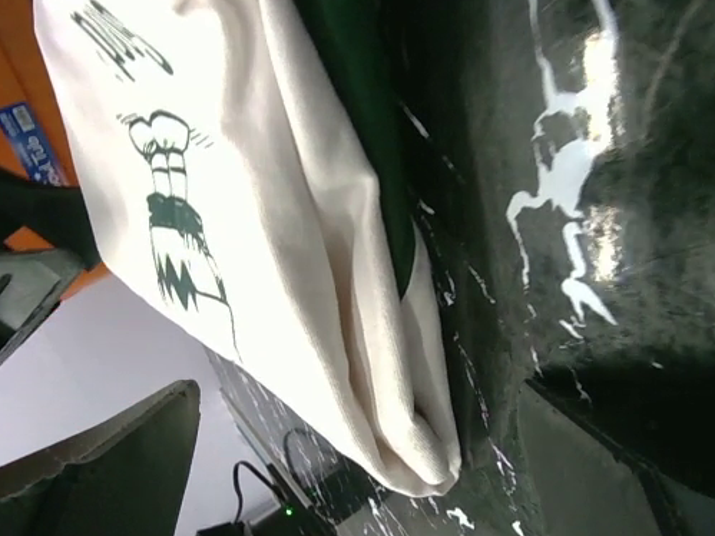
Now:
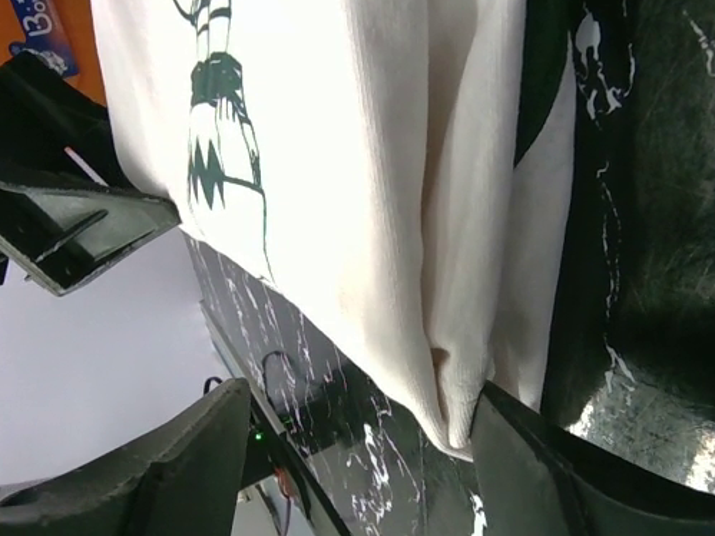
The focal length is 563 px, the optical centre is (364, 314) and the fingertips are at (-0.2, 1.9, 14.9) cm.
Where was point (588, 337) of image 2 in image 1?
[480, 439]
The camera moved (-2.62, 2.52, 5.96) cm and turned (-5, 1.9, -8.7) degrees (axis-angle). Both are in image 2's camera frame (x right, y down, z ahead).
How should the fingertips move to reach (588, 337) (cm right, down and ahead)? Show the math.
Match in image 1: (480, 439)
Lens distortion: small
With the camera's turn undone = (480, 439) rotated by (5, -1.9, 8.7) degrees = (443, 402)
Disparity in x = 443 - 588 = -145 px
Pixels from centre = 443 - 364 = 79 px
Depth = (focal length · move right - pixels from centre · move ahead) / disparity = (563 · (-2.62) - 79 · 5.96) / (-145) = (-1475.06 - 470.84) / (-145) = -1945.9 / (-145) = 13.4 cm
Right of the camera = (x - centre x) · depth / focal length = (588 - 364) · 13.4 / 563 = 5.3 cm
Down from the camera = (y - centre y) · depth / focal length = (337 - 314) · 13.4 / 563 = 0.5 cm
From the fingertips = (right, down, depth) - fingertips = (5.3, 0.5, 13.4) - (-0.2, 1.9, 14.9) = (5.5, -1.4, -1.5) cm
Between the fingers? no
